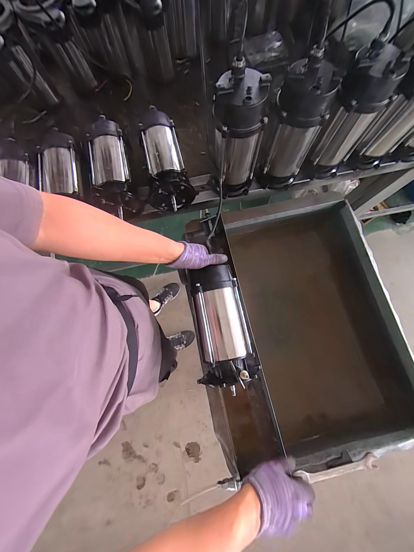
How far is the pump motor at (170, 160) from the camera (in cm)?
63.6
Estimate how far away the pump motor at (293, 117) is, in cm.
55.1
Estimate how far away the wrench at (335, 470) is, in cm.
49.3
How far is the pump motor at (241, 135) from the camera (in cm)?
54.0
